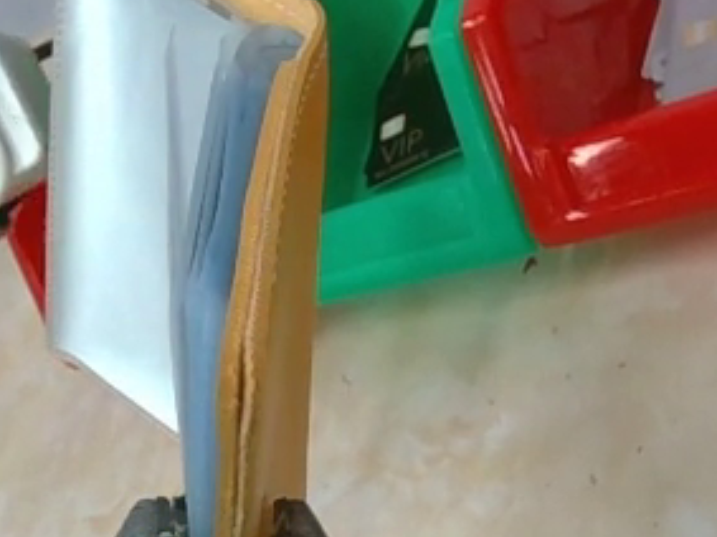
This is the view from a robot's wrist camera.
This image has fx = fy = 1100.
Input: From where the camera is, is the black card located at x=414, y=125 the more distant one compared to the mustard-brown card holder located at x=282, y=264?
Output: yes
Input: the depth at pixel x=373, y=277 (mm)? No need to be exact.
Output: about 358 mm
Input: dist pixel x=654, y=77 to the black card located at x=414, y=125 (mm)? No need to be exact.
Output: about 102 mm
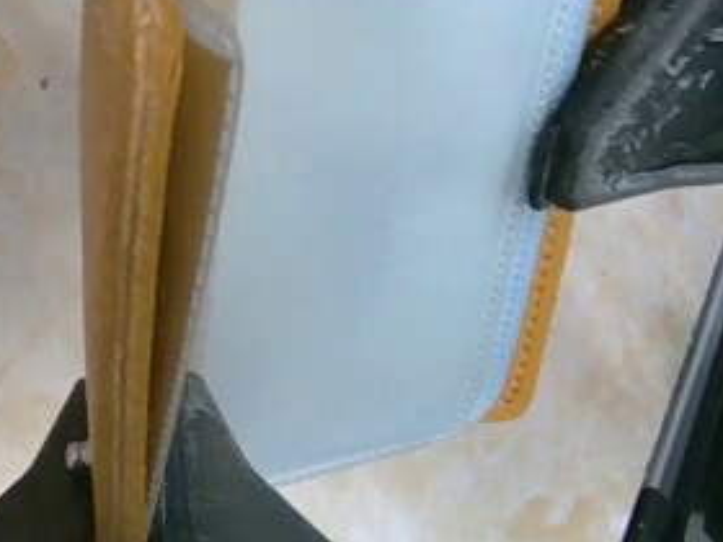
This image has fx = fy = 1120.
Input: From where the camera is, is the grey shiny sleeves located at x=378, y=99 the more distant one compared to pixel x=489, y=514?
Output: no
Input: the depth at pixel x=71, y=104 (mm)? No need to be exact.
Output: about 299 mm
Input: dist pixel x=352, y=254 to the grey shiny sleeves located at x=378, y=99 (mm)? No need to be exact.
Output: about 22 mm
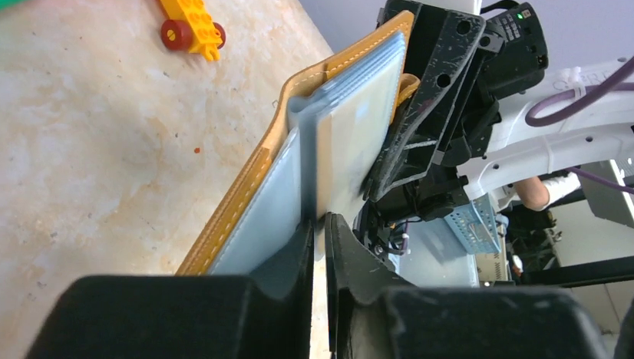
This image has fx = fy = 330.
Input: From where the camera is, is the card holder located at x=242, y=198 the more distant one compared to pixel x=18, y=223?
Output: no
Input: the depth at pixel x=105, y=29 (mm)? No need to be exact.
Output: about 267 mm
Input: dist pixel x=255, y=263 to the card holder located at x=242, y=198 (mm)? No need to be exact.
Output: about 22 mm
